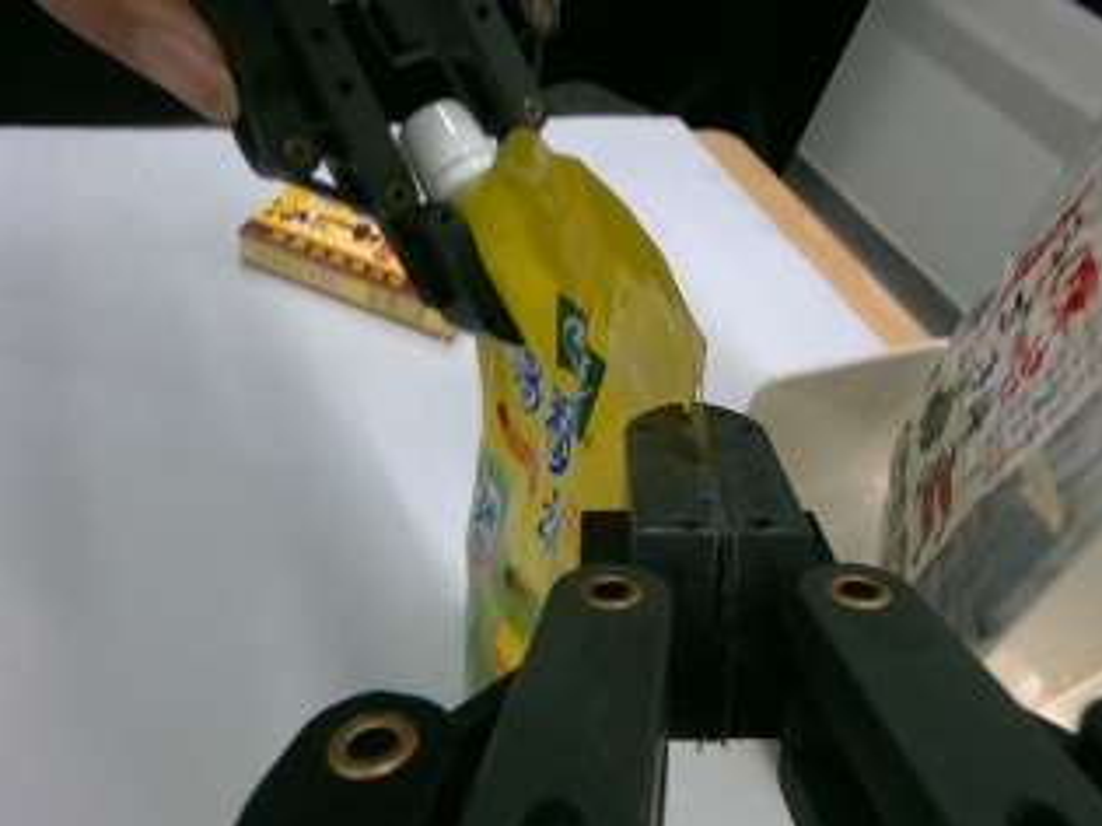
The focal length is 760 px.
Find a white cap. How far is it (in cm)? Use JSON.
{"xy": [446, 145], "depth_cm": 17.8}
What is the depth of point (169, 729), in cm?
25.1
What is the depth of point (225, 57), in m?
0.147
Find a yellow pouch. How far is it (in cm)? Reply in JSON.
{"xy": [610, 358], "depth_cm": 13.8}
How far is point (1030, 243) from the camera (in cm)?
27.0
